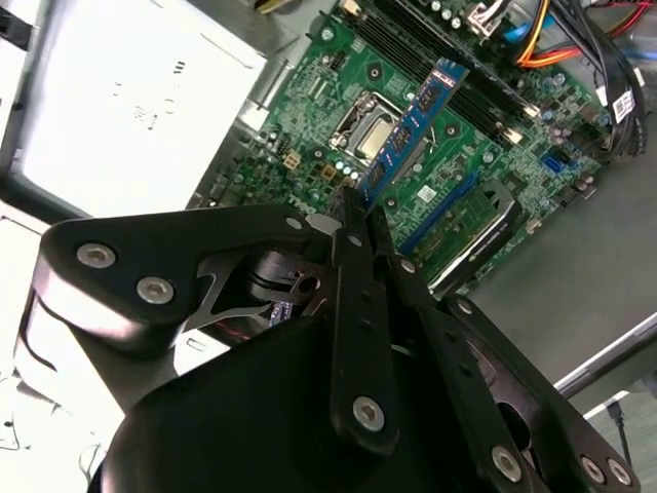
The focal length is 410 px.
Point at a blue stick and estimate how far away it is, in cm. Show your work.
Position in the image: (411, 123)
Endpoints: (365, 198), (455, 63)
Span in pixels = √((455 - 365)² + (198 - 63)²) = 162 px
Physical span ≈ 5.8 cm
Depth = focal length × physical span / span in pixels = 410 × 5.8 / 162 = 14.7 cm
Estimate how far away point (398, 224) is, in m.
0.361
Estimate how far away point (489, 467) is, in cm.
6.4
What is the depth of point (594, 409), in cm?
25.2
